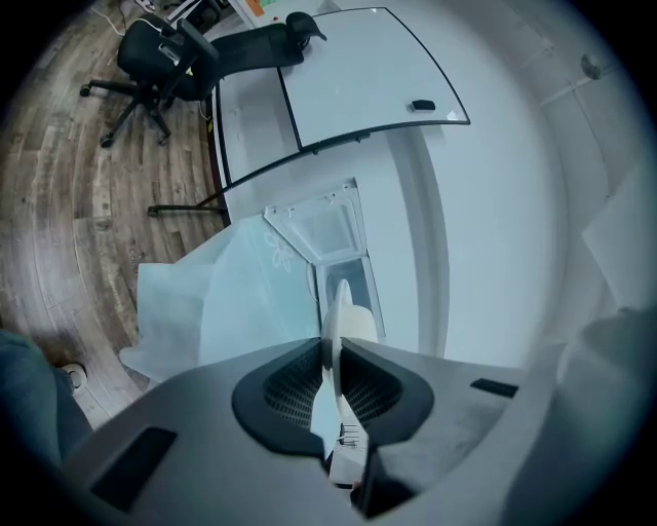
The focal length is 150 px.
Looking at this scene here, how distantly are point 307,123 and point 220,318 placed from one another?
2.735 ft

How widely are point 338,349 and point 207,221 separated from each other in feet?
4.263

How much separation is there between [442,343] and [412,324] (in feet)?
0.966

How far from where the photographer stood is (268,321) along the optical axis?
0.327 meters

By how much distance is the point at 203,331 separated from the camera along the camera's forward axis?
17.4 centimetres

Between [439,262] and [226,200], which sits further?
[226,200]

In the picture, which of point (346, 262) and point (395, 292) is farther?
point (395, 292)

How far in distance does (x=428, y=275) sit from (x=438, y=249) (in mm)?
200

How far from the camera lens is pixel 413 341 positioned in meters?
1.075

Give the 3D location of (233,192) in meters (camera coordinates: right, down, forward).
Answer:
(-0.712, -0.532, 1.003)

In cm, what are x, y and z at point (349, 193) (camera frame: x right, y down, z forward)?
(5.0, -16.2, 34.1)

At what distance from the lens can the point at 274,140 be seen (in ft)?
2.881

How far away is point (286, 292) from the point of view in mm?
440

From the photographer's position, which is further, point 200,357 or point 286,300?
point 286,300

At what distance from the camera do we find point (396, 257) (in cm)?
94.9

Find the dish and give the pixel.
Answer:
(335, 313)

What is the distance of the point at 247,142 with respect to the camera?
35.68 inches

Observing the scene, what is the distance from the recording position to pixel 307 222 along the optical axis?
42.9 centimetres
